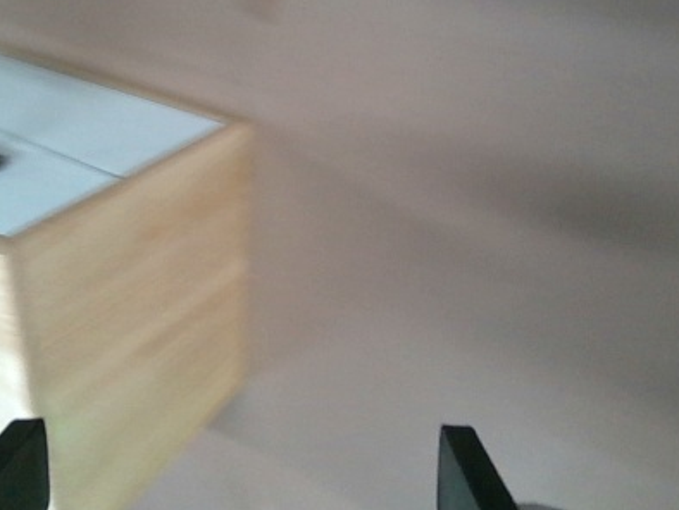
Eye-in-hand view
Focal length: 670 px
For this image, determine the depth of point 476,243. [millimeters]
About 419 mm
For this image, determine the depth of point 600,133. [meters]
About 0.352 m
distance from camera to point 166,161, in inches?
About 15.5 in
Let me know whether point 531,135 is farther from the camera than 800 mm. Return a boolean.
False
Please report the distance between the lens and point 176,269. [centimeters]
About 44.1 cm
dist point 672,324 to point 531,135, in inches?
About 5.2 in
